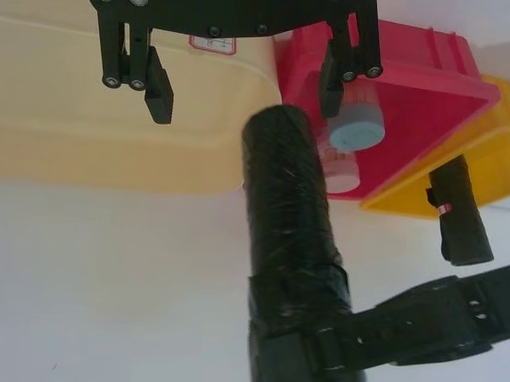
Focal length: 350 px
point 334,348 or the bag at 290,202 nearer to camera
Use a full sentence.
Comparing point 334,348 and the bag at 290,202, the smaller distance from the camera belongs to point 334,348.
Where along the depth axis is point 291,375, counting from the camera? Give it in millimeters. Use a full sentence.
The camera is separated from point 291,375 by 129 mm.
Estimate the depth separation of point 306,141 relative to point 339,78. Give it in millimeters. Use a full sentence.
The range offset of point 306,141 beyond point 339,78 is 42 mm.
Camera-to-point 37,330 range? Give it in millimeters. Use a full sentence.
Seen from the camera, point 37,330 lies at a depth of 391 mm.
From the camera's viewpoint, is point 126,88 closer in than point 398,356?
No.
